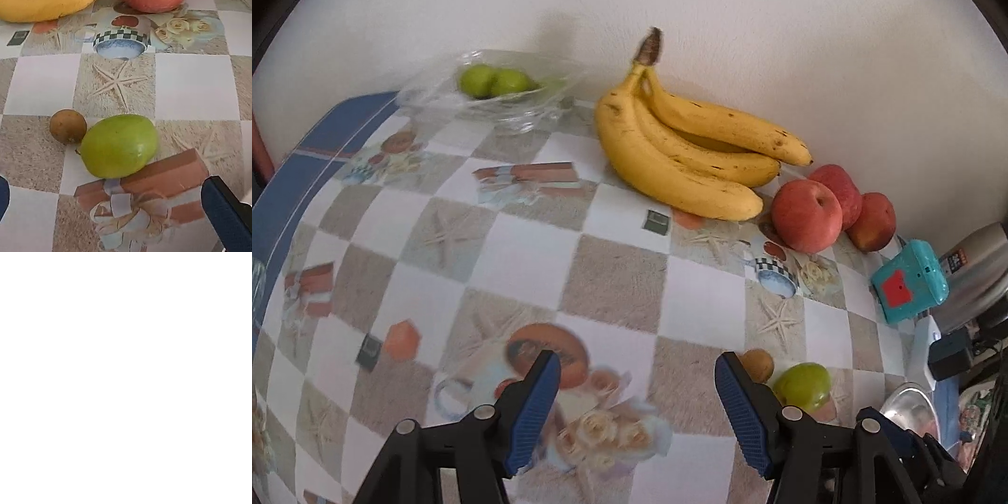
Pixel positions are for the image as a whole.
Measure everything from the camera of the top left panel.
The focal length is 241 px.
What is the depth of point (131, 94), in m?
0.187
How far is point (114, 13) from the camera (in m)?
0.234
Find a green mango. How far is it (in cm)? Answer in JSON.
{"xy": [119, 146], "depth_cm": 13.7}
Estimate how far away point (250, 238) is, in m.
0.062
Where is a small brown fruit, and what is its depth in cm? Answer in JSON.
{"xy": [67, 126], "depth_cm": 16.2}
